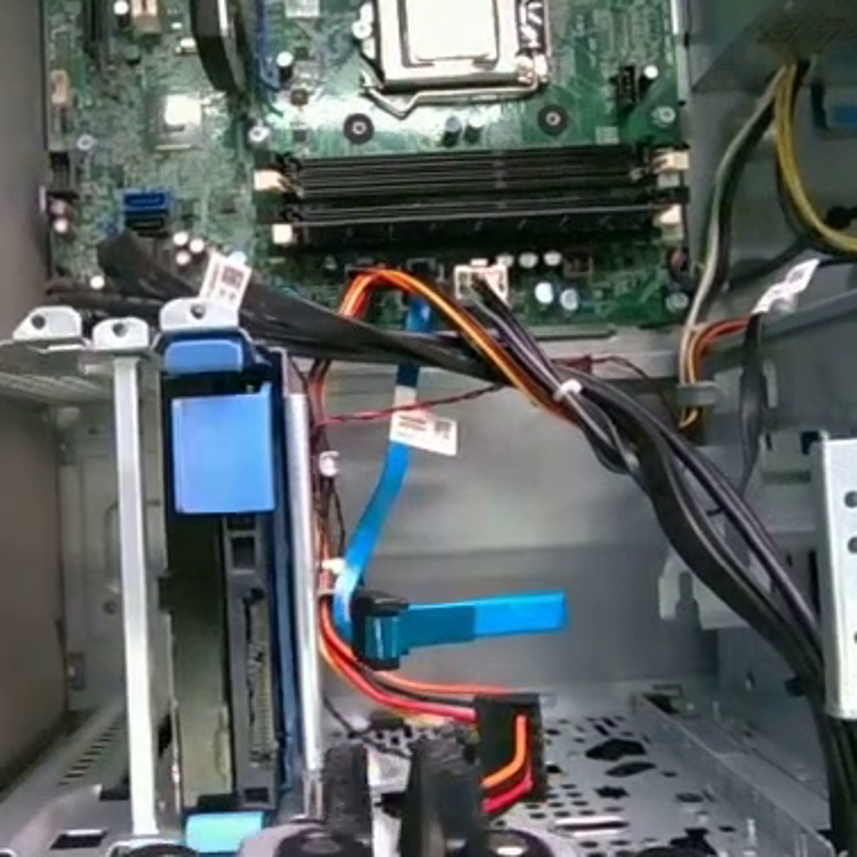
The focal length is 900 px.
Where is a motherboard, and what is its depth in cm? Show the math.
Position in the image: (316, 80)
Endpoints: (48, 105), (679, 105)
Span in pixels = 679 - 48 = 631 px
Actual span: about 24.3 cm
Distance from the camera = focal length * actual span / span in pixels = 900 * 24.3 / 631 = 34.7 cm
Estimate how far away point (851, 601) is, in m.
0.194
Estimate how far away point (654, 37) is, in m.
0.346
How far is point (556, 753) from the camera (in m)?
0.305
